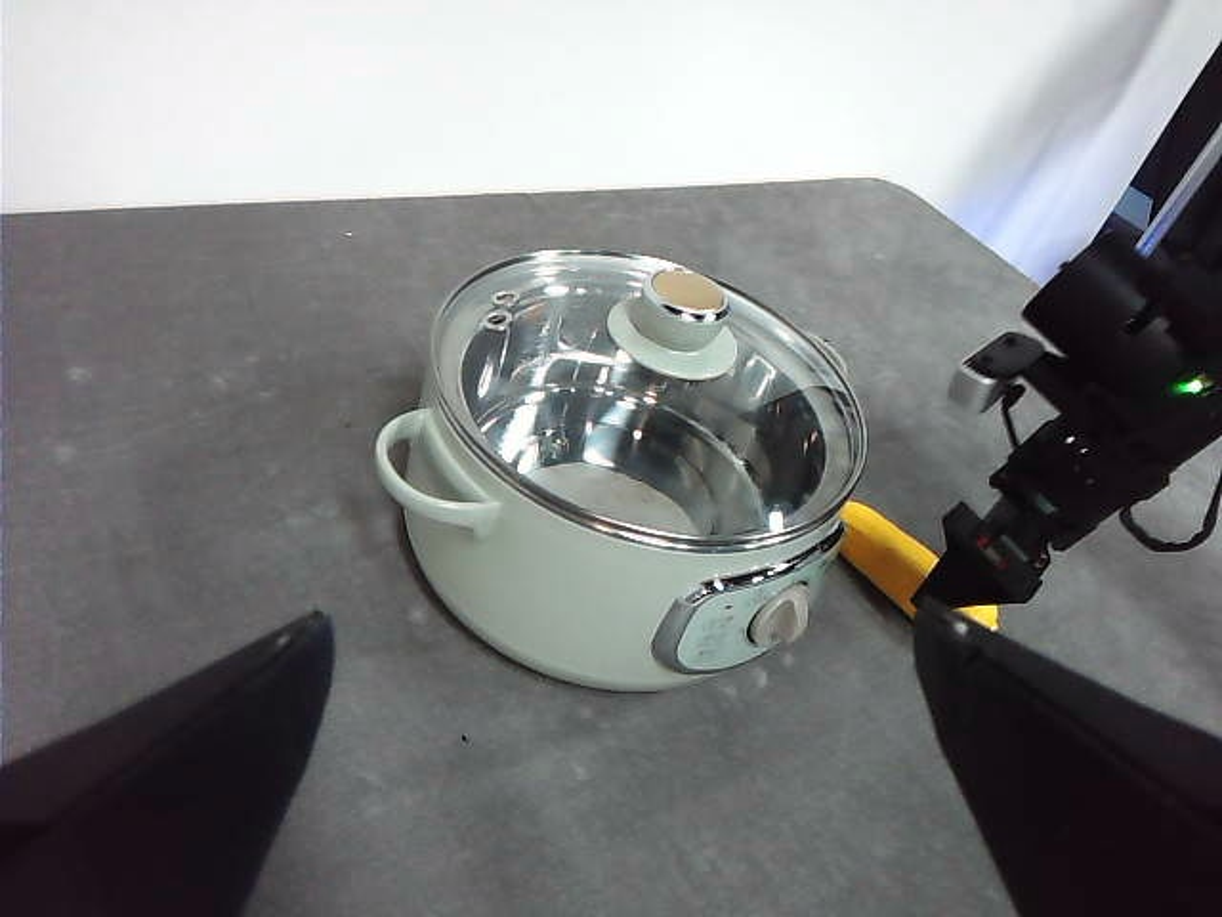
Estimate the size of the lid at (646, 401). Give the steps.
Real size ≈ 23.6 cm
Endpoints: (439, 314), (851, 487)
Apparent size = √((851 - 439)² + (487 - 314)²) = 447 px
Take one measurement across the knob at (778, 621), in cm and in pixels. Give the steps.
Real size ≈ 3.5 cm
Endpoints: (751, 641), (809, 600)
Apparent size = √((809 - 751)² + (641 - 600)²) = 71 px
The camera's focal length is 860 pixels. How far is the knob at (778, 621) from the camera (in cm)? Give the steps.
Depth = focal length · real size / apparent size = 860 · 3.5 / 71 = 42.4 cm
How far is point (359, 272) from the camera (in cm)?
70.8
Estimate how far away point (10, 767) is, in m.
0.084
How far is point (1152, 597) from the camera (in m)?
0.659
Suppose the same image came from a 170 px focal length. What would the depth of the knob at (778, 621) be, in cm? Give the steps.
Depth = focal length · real size / apparent size = 170 · 3.5 / 71 = 8.4 cm
